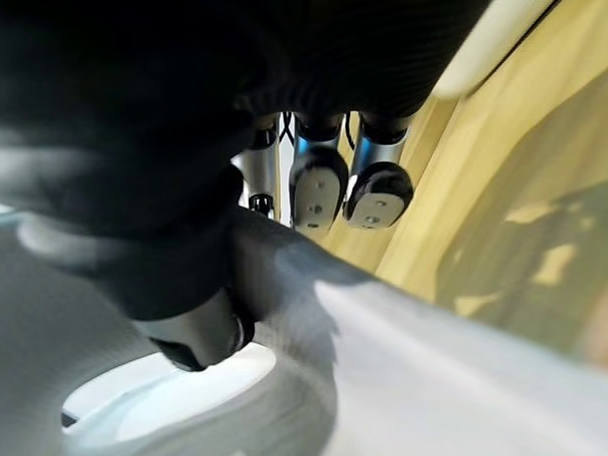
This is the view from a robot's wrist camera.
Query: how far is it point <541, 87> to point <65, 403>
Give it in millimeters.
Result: That's roughly 225 millimeters.
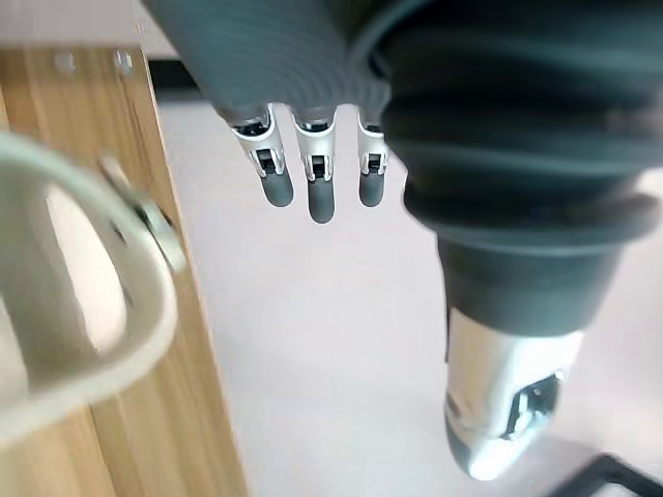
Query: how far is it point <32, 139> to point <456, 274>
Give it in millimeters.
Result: That's roughly 181 millimeters.
